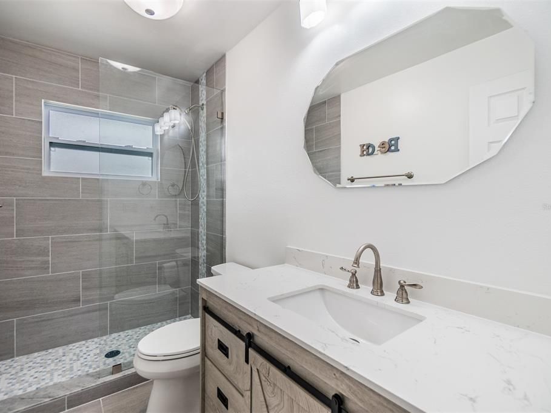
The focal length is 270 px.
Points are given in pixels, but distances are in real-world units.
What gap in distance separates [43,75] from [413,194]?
279cm

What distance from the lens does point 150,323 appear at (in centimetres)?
196

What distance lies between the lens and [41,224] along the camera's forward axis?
6.84 ft

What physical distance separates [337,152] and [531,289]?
2.75ft

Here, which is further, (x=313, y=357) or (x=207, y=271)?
(x=207, y=271)

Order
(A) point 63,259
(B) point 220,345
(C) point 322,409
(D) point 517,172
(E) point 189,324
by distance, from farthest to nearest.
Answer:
1. (A) point 63,259
2. (E) point 189,324
3. (B) point 220,345
4. (D) point 517,172
5. (C) point 322,409

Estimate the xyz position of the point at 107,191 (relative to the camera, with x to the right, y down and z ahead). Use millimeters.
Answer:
(-1168, -107, 1834)

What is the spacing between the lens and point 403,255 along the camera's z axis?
1.07 m

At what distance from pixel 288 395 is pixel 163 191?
1.63 meters

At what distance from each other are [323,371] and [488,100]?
3.09 feet

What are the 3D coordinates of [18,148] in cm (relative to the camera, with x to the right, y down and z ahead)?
(-199, -45, 202)

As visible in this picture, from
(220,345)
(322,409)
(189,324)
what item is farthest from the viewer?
(189,324)

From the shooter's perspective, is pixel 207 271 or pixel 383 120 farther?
pixel 207 271

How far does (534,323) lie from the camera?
0.77m

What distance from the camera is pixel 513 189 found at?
83 centimetres

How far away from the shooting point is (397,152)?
110 cm

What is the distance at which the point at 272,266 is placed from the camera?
161 centimetres

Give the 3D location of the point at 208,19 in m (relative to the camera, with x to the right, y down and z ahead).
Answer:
(-0.44, -1.22, 1.75)

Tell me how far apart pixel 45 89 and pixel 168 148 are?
3.84 feet

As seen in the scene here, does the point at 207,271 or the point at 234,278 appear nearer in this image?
the point at 234,278

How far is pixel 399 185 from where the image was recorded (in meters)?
1.09

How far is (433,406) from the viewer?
47 cm

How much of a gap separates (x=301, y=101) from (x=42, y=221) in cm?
220
